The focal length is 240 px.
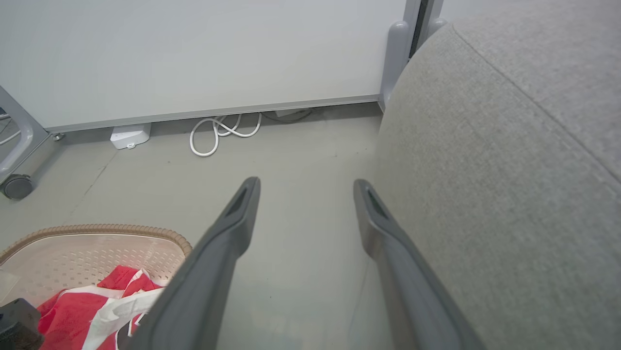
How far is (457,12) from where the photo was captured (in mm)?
461

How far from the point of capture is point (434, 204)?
0.172 m

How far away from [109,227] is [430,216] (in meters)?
0.377

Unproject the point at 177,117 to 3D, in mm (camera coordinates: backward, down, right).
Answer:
(-619, -147, -352)

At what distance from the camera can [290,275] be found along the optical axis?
40.0cm

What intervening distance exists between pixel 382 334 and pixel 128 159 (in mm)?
715

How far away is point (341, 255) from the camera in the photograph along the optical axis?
417 millimetres

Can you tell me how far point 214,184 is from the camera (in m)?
0.546

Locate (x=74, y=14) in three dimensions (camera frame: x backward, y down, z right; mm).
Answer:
(-428, -309, -460)

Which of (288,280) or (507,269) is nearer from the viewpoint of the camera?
(507,269)

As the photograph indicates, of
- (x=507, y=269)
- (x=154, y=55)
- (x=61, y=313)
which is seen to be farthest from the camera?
(x=154, y=55)

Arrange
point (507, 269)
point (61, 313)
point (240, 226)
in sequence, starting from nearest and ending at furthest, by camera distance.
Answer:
point (240, 226)
point (507, 269)
point (61, 313)

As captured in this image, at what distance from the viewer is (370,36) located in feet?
1.612

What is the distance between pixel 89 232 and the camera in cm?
30.5

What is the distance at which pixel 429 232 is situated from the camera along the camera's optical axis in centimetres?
17.7

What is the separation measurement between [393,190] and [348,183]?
261 millimetres

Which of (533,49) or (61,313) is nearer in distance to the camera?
(533,49)

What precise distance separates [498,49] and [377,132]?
467 mm

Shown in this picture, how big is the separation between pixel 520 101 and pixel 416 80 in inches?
4.19

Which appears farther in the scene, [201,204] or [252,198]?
[201,204]

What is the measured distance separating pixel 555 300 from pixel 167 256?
0.387 metres

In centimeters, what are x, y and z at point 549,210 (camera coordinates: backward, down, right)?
(-10.0, 1.6, 10.5)

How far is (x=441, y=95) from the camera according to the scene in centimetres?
18.3
